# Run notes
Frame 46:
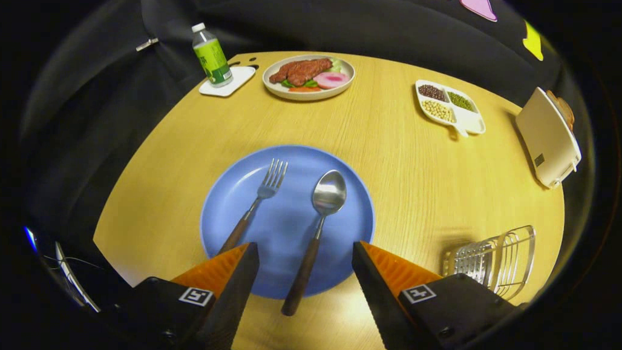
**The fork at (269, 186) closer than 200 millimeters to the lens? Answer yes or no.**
no

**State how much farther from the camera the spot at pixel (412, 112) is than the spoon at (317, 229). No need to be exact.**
about 115 millimeters

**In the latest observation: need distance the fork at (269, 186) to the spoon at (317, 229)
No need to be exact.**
about 86 millimeters

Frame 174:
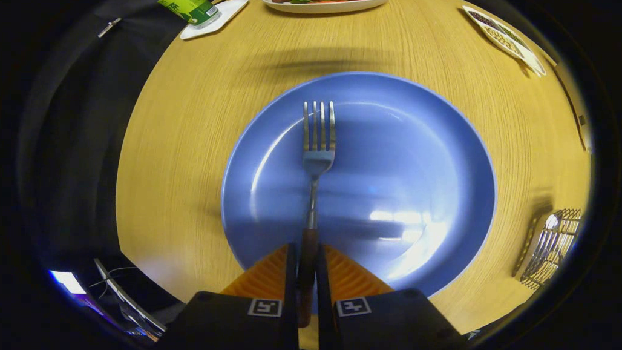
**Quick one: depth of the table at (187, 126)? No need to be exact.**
about 192 millimeters

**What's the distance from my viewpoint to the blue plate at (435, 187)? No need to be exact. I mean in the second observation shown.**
about 125 millimeters

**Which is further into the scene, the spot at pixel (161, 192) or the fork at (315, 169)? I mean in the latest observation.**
the spot at pixel (161, 192)

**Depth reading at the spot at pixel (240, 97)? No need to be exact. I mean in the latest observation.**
about 180 millimeters

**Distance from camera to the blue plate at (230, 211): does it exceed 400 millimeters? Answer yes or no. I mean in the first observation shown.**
no

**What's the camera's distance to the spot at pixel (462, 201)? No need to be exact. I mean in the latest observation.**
about 116 millimeters

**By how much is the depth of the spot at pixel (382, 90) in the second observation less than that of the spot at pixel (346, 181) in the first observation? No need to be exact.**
108 millimeters

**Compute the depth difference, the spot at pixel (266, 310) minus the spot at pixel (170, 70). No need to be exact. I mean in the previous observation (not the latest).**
about -440 millimeters

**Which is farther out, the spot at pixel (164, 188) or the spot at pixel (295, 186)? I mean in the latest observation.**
the spot at pixel (164, 188)

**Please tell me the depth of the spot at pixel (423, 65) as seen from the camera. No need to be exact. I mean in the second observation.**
about 143 millimeters

